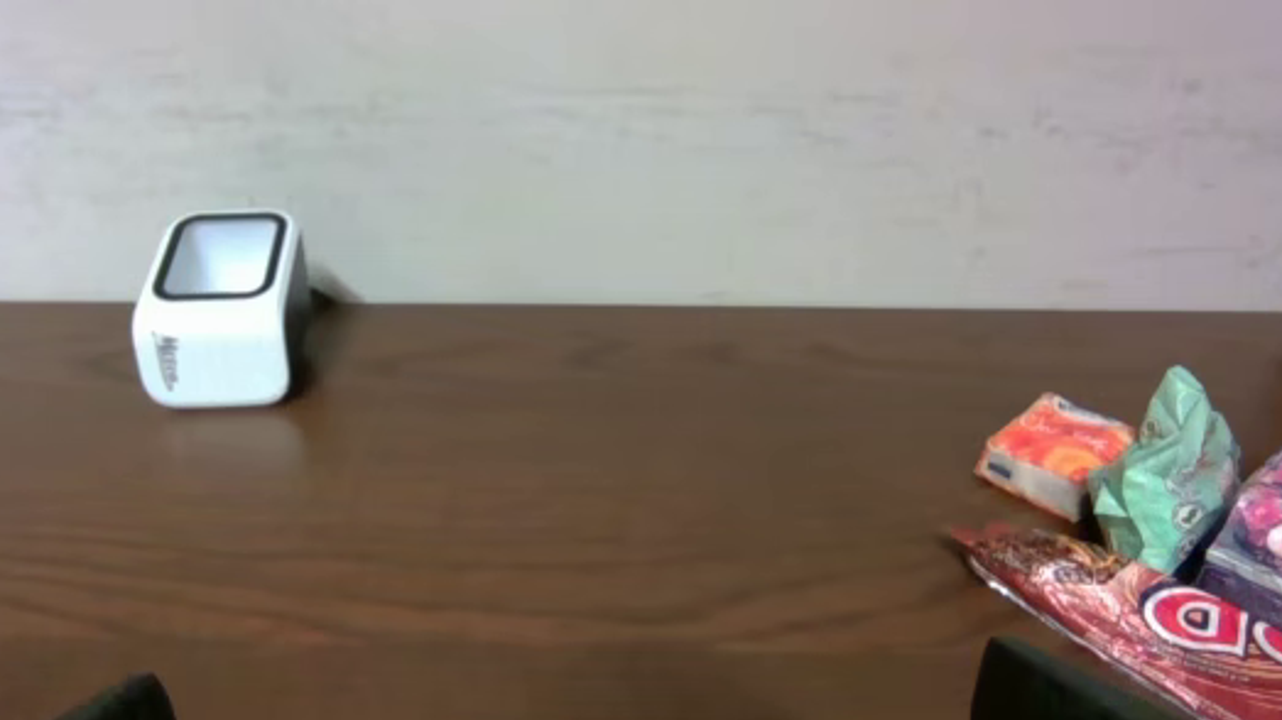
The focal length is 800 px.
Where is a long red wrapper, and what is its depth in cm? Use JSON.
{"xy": [1165, 633], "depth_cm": 30.0}
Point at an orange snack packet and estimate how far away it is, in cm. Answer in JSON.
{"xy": [1057, 442], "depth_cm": 39.4}
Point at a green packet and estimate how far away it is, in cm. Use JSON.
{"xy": [1165, 488], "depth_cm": 33.4}
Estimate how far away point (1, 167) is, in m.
0.569
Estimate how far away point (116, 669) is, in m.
0.314
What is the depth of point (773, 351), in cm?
54.5
